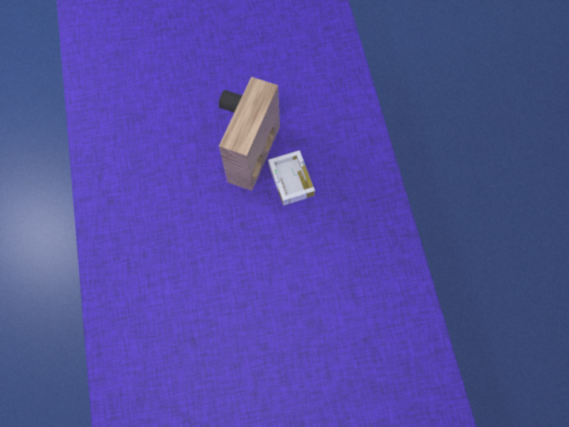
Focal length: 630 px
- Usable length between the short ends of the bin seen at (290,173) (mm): 65
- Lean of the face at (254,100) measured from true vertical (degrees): 90
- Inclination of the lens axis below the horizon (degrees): 68
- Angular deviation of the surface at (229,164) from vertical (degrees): 0
